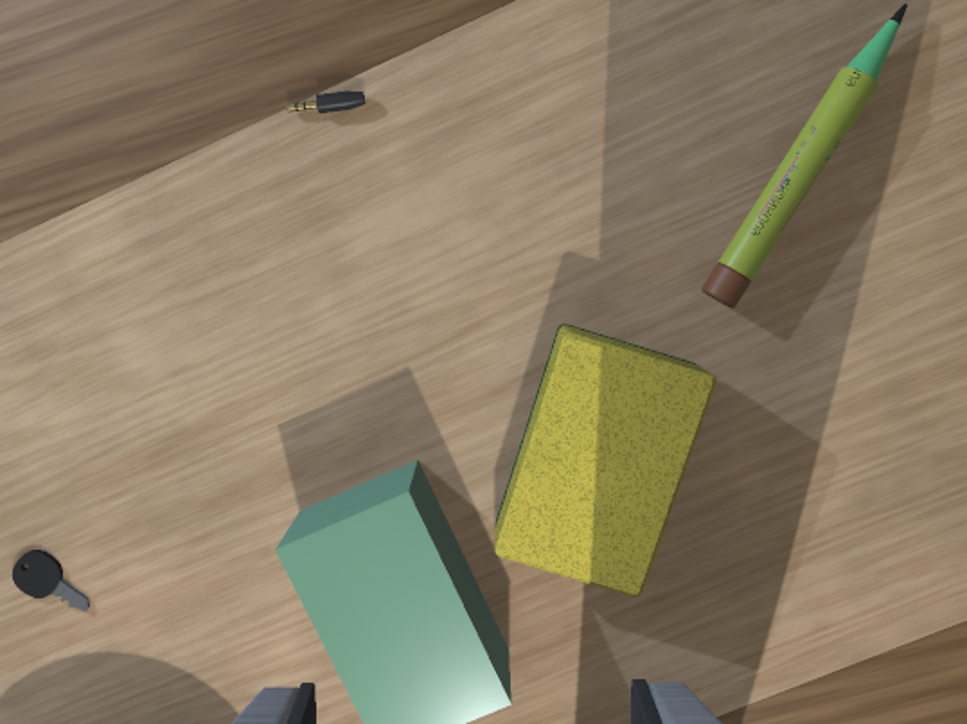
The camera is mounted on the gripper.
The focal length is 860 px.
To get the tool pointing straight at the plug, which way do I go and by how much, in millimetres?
Slide 60 mm left and 121 mm up.
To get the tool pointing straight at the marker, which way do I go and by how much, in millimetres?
Slide 139 mm right and 92 mm up.
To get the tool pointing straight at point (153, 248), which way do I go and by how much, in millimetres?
Slide 143 mm left and 58 mm up.
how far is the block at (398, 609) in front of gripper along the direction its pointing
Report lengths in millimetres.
223 mm.
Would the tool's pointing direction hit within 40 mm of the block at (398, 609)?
nope
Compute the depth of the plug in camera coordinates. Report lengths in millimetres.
Maybe 371 mm.
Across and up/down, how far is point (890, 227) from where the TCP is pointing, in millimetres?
About 186 mm right and 67 mm up.
